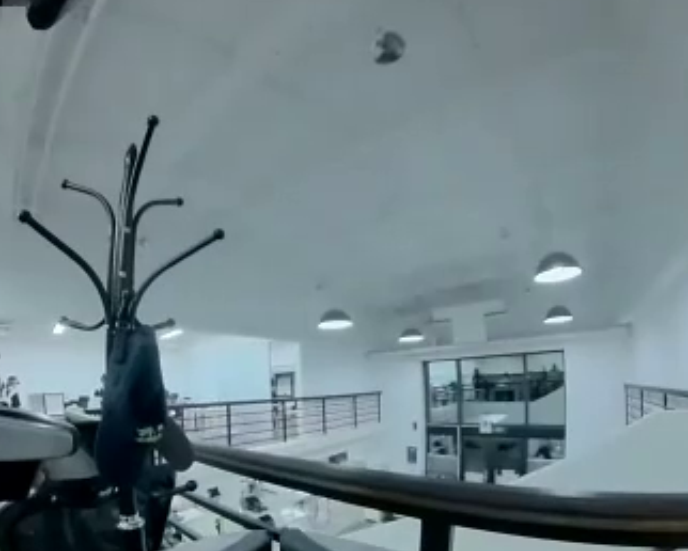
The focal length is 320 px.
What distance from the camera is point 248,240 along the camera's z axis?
4.666 meters

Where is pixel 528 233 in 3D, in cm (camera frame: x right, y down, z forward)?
(267.3, -70.1, 471.6)

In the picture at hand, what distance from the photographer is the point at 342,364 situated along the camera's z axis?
6359 mm

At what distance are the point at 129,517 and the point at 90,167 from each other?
11.927 ft

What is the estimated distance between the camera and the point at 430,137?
10.738 feet

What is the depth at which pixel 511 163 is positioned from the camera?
3.500 m

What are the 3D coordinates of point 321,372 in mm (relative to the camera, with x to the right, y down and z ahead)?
(-396, 1827, 5979)

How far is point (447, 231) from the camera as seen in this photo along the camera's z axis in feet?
15.689

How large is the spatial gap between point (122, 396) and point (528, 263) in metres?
5.983

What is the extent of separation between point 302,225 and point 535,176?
2.888 m

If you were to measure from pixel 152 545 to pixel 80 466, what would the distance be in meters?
0.395

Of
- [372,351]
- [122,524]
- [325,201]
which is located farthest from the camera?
[372,351]

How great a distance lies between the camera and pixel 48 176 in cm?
263.1

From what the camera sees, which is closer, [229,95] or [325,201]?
[229,95]

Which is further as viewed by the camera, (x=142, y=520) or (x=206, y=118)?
(x=206, y=118)

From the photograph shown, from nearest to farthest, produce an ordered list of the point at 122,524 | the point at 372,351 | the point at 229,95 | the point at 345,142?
the point at 122,524 < the point at 229,95 < the point at 345,142 < the point at 372,351

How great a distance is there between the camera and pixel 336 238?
192.21 inches

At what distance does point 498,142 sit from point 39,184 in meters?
4.617

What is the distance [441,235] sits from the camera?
4.871 metres

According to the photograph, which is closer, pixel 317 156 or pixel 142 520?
pixel 142 520

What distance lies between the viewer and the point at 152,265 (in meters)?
3.695

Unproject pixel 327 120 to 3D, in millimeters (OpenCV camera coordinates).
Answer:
(-111, -1438, 3052)

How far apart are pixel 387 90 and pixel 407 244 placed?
8.585 feet
